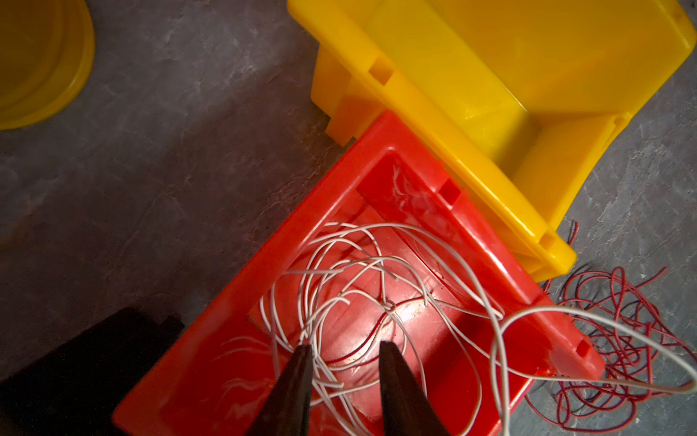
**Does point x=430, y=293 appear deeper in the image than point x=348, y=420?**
yep

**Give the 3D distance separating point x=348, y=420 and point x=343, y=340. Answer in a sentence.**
The vector from point x=348, y=420 to point x=343, y=340 has a length of 4.0 centimetres.

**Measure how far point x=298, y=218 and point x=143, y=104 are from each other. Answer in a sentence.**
The real-world distance between point x=298, y=218 and point x=143, y=104 is approximately 12.5 centimetres.

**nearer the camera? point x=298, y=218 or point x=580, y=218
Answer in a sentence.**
Between point x=580, y=218 and point x=298, y=218, the nearer to the camera turns out to be point x=298, y=218.

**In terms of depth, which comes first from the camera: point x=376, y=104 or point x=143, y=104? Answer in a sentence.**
In the comparison between point x=376, y=104 and point x=143, y=104, the closer to the camera is point x=376, y=104.

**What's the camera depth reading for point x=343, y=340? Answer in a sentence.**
Measured from the camera, point x=343, y=340 is 15.8 centimetres away.

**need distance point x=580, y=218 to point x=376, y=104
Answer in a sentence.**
The 3D distance between point x=580, y=218 and point x=376, y=104 comes to 22.1 centimetres.

